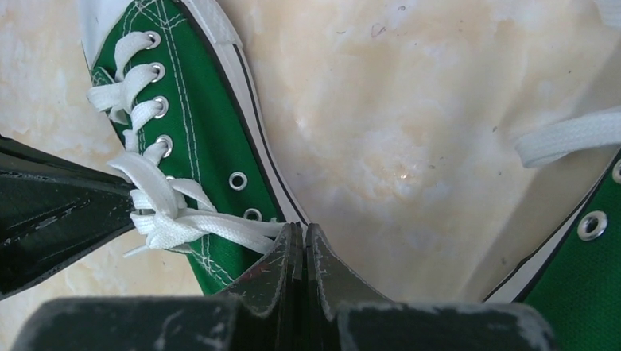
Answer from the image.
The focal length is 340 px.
Quick one: the spot at pixel [536, 99] or the spot at pixel [531, 294], which is farther out from the camera? Answer: the spot at pixel [536, 99]
Tell me how far into the scene the spot at pixel [498, 60] sits, measured from the camera. Use millimetres. Answer: 137 millimetres
So how far away from us is the spot at pixel [311, 6] in this picture (millimetres)? Answer: 172 millimetres
the depth at the spot at pixel [436, 291] (millimetres)? Answer: 152 millimetres
Tell me how far into the scene the spot at pixel [211, 144] sits, measured from the camera. Use millimetres. Answer: 158 millimetres
Camera-to-spot at pixel [584, 251] range (millimetres)? Answer: 93 millimetres
